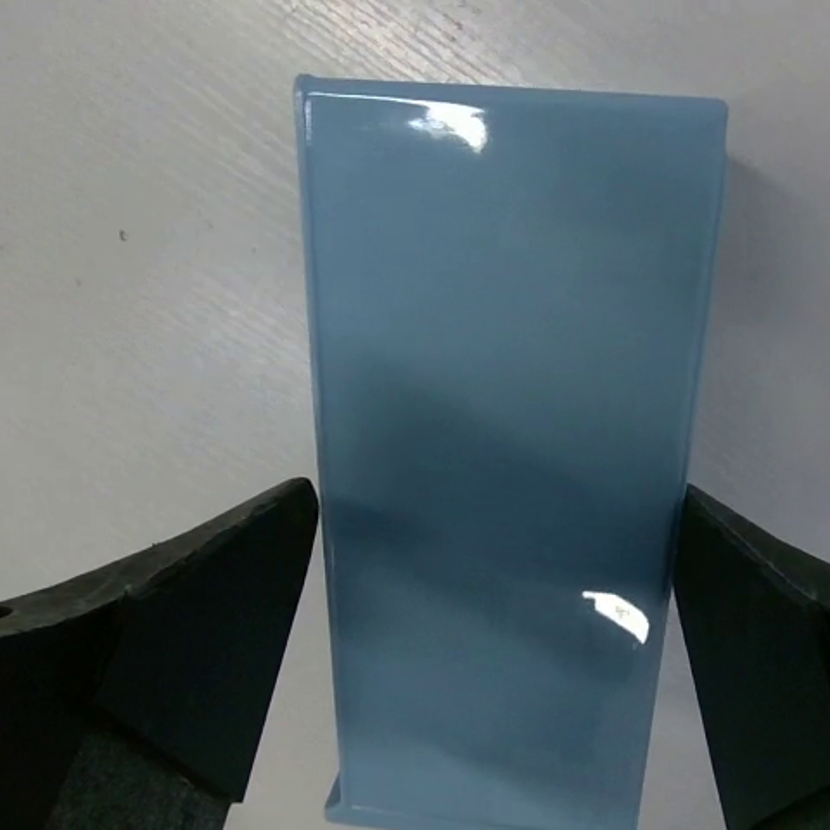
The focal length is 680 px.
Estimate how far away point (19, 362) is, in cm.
21.7
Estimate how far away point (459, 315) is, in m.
0.120
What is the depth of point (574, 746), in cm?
14.8
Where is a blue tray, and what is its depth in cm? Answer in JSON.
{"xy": [510, 242], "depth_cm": 11.5}
